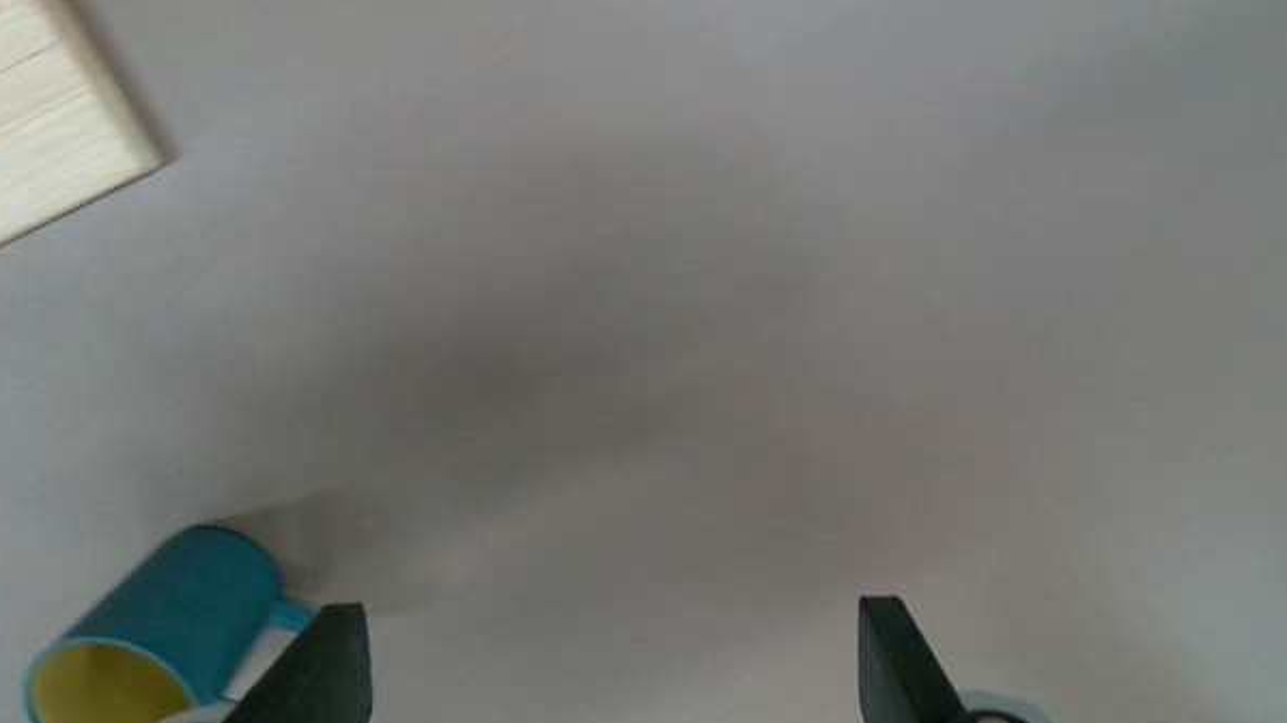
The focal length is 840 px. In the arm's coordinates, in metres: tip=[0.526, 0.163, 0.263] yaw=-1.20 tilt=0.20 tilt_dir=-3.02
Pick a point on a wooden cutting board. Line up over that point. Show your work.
Wooden cutting board: pixel (59, 136)
Spot straight below the gripper: (668, 270)
Error right in the picture: about -0.289 m
Error up in the picture: about 0.069 m
Picture right, in the arm's axes = (cos(yaw), sin(yaw)) = (cos(-1.20), sin(-1.20)) = (0.362, -0.932)
Picture up, in the arm's axes = (-sin(yaw), cos(yaw)) = (0.932, 0.362)
Move = error right * picture right + error up * picture up = -0.289 * (0.362, -0.932) + 0.069 * (0.932, 0.362) = (-0.040, 0.294) m
New position = tip + move = (0.526, 0.163) + (-0.040, 0.294) = (0.486, 0.457) m
Length of the move = sqrt((-0.040)^2 + 0.294^2) = 0.297 m
Already lined up (within 0.02 m)? 0.297 >= 0.02, so no
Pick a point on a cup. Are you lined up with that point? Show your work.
Cup: pixel (160, 646)
Spot straight below the gripper: (668, 270)
Error right in the picture: about -0.233 m
Error up in the picture: about -0.155 m
Picture right, in the arm's axes = (cos(yaw), sin(yaw)) = (cos(-1.20), sin(-1.20)) = (0.362, -0.932)
Picture up, in the arm's axes = (-sin(yaw), cos(yaw)) = (0.932, 0.362)
Move = error right * picture right + error up * picture up = -0.233 * (0.362, -0.932) + (-0.155) * (0.932, 0.362) = (-0.229, 0.161) m
New position = tip + move = (0.526, 0.163) + (-0.229, 0.161) = (0.297, 0.324) m
Length of the move = sqrt((-0.229)^2 + 0.161^2) = 0.280 m
Lined up (within 0.02 m)? 0.280 >= 0.02, so no
